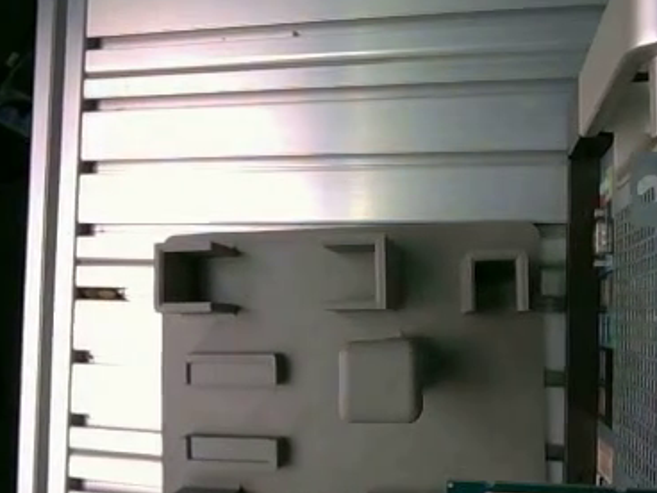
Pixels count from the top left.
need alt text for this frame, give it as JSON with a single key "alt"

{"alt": "Top-down view of a grey fixture plate with raised holders on a slotted metal bed"}

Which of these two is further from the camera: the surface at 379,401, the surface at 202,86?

The surface at 202,86

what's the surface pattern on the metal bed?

It has parallel grooves running side to side across shiny bare metal.

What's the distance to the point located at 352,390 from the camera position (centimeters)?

24.9 centimetres

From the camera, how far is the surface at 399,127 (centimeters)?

38.7 centimetres

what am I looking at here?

A grey plate with several raised holders and a rounded block sits on a grooved metal bed, with a perforated panel off to the right.

